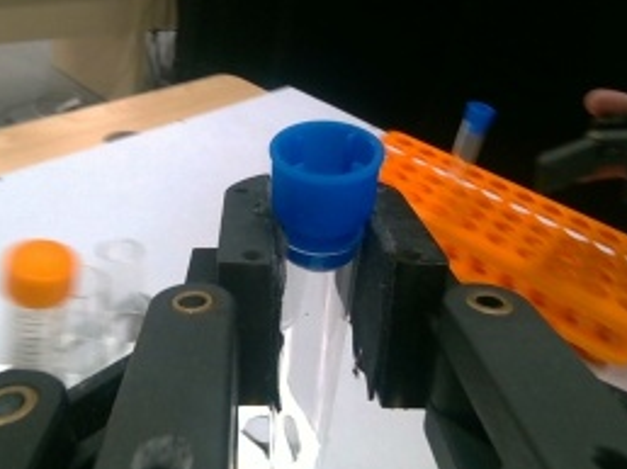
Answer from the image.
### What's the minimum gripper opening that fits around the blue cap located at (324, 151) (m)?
Probably around 0.017m.

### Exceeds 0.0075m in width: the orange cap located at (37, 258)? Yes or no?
Yes

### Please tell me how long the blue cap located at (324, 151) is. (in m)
Somewhere around 0.026m.

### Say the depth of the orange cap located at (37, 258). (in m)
The orange cap located at (37, 258) sits about 0.155m away.

